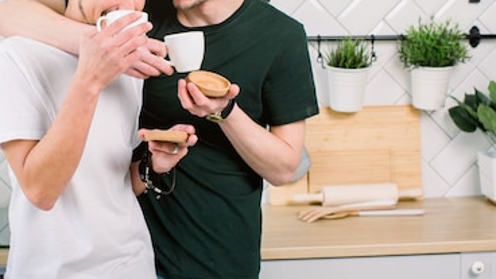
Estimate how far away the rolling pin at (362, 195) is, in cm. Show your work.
Edge pixels: (288, 199), (421, 190)
Physical size ≈ 39.7 cm
Apparent size = √((421 − 288)² + (199 − 190)²) = 133 px
Focal length ≈ 990 px
Depth = focal length × physical size / apparent size = 990 × 39.7 / 133 = 295.5 cm
